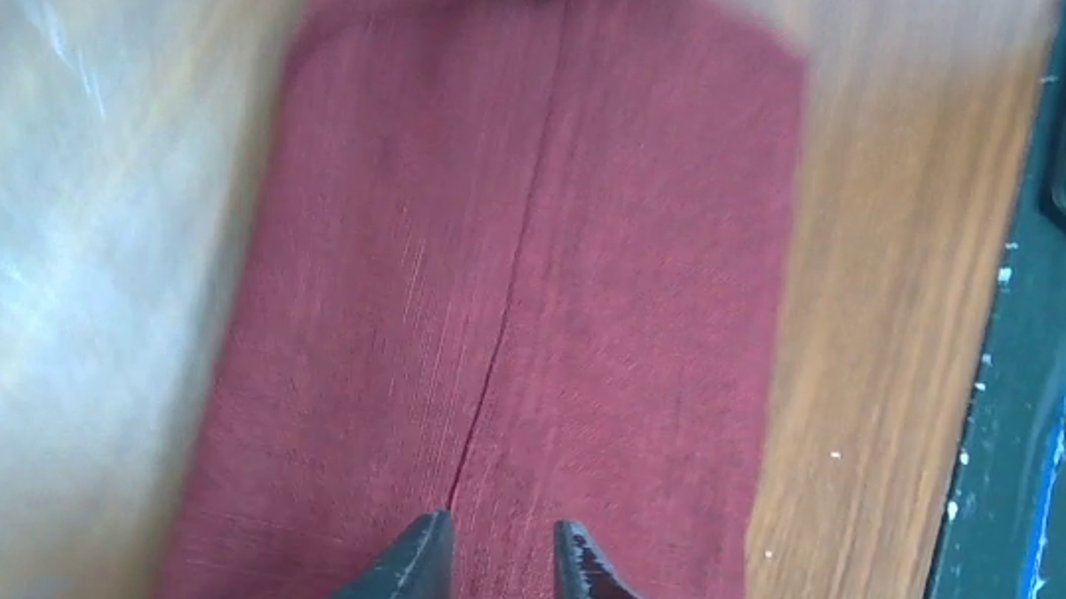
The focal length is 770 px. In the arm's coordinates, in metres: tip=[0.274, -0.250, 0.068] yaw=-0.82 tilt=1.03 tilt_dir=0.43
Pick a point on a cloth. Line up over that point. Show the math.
Cloth: pixel (505, 321)
Where the gripper would land: (410, 524)
Gap right in the image ≈ 0.025 m
Gap up in the image ≈ 0.055 m
Image right, in the arm's axes = (cos(yaw), sin(yaw)) = (cos(-0.82), sin(-0.82)) = (0.682, -0.731)
Image up, in the arm's axes = (-sin(yaw), cos(yaw)) = (0.731, 0.682)
Move = gap right · image right + gap up · image up = 0.025 · (0.682, -0.731) + 0.055 · (0.731, 0.682) = (0.057, 0.019) m
New position = tip + move = (0.274, -0.250) + (0.057, 0.019) = (0.331, -0.231) m
Length of the move = √(0.057² + 0.019²) = 0.060 m
Lined up before the move (within 0.02 m)? 0.060 ≥ 0.02, so no
